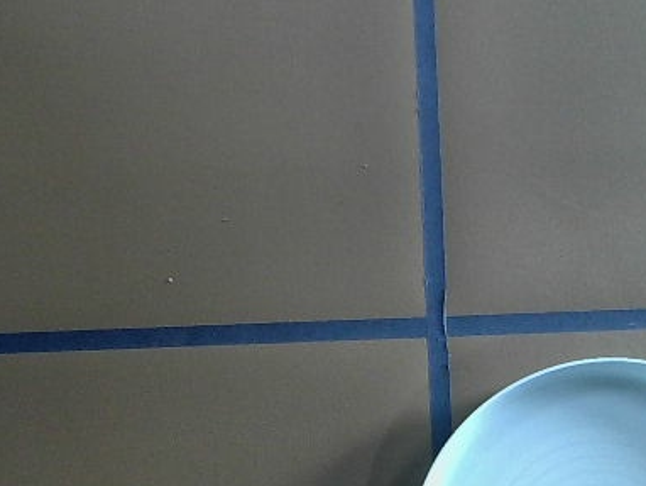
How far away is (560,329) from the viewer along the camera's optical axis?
0.391 meters

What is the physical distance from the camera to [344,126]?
1.294ft

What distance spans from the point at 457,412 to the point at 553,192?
11.7cm

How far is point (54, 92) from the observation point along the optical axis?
39.2 centimetres

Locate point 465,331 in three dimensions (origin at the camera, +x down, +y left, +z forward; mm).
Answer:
(43, -69, 389)

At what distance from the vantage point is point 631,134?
1.306ft

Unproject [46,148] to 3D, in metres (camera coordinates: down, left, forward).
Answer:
(-0.047, 0.136, 0.390)

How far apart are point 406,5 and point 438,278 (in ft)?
0.442

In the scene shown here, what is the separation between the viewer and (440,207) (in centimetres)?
39.3

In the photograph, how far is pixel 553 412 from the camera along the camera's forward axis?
1.246 feet

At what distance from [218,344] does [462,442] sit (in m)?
0.125

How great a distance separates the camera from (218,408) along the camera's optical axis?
383 millimetres

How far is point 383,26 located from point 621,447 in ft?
0.768

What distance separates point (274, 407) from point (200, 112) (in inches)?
5.86

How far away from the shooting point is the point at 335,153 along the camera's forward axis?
1.291 ft

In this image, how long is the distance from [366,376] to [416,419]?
1.26 inches

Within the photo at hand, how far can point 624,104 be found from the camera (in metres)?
0.399

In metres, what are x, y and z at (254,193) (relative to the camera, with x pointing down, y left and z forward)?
(-0.024, 0.034, 0.391)
